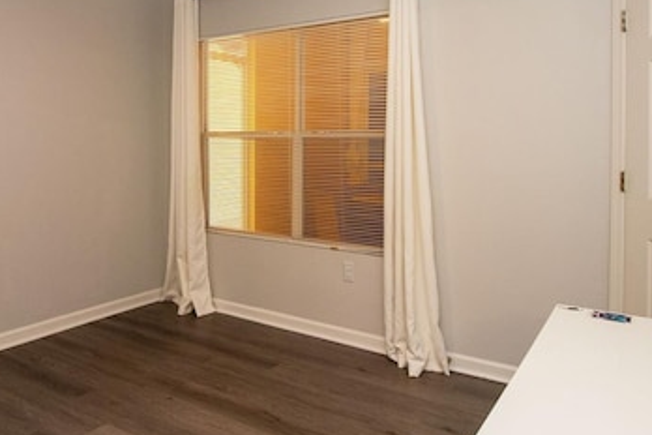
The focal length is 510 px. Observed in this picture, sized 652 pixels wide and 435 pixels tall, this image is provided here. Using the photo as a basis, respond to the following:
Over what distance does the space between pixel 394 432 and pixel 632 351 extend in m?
1.28

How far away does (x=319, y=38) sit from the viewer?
11.1 feet

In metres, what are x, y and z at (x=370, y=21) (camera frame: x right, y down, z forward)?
(0.27, -1.25, 3.21)

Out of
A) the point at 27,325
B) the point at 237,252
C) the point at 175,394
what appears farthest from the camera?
the point at 237,252

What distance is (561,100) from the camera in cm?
278

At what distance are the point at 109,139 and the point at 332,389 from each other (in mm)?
2361

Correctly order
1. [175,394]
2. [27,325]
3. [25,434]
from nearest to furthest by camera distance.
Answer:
[25,434], [175,394], [27,325]

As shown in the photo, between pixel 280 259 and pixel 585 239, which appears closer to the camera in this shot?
pixel 585 239

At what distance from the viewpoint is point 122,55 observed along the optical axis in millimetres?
3689

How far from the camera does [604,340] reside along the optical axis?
1.54 metres

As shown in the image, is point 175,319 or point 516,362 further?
point 175,319

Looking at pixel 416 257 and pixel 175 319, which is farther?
pixel 175 319

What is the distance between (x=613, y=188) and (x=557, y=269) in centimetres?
50

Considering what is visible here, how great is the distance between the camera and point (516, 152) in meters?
2.92

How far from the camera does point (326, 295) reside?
357 cm

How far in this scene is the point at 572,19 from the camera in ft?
8.87

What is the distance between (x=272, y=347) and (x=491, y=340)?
4.29ft

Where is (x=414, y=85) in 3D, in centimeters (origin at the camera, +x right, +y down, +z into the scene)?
(49, -77, 297)

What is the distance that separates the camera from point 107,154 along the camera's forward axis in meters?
3.67

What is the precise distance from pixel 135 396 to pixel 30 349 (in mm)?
998

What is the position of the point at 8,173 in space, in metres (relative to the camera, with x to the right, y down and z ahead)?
(-2.02, -0.28, 3.03)

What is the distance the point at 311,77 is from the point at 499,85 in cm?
120

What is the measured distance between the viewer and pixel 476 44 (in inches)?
116
